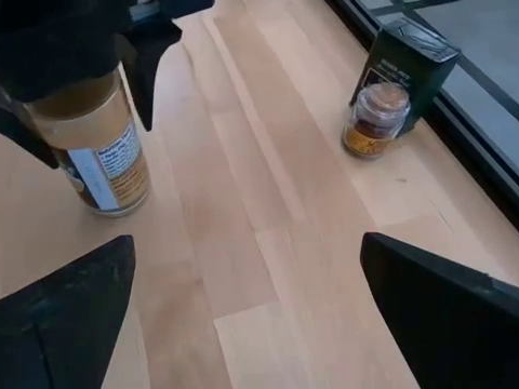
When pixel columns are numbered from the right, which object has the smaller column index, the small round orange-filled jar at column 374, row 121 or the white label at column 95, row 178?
the small round orange-filled jar

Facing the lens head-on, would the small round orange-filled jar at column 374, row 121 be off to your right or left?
left

